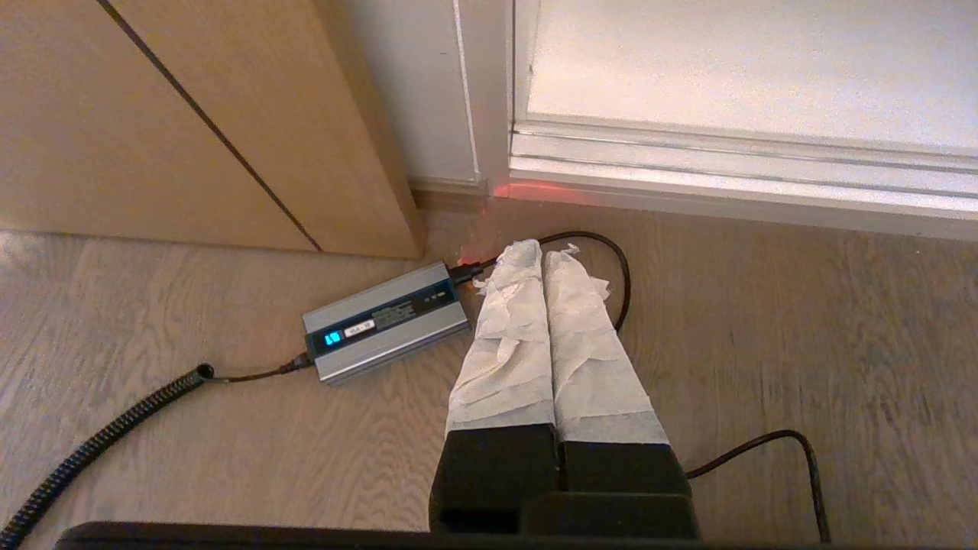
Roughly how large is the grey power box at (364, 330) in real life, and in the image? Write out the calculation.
Actual size ≈ 22.1 cm
Edge pixels: (308, 353), (456, 294)
Size in the image = √((456 - 308)² + (353 - 294)²) = 159 px
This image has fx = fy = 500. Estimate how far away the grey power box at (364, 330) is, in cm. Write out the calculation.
Depth = focal length × actual size / size in the image = 500 × 22.1 / 159 = 69.5 cm
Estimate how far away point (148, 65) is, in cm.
42.0
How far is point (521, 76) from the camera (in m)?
0.766
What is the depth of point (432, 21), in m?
0.499
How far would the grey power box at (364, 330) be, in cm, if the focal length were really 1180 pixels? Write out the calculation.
Depth = focal length × actual size / size in the image = 1180 × 22.1 / 159 = 164.0 cm
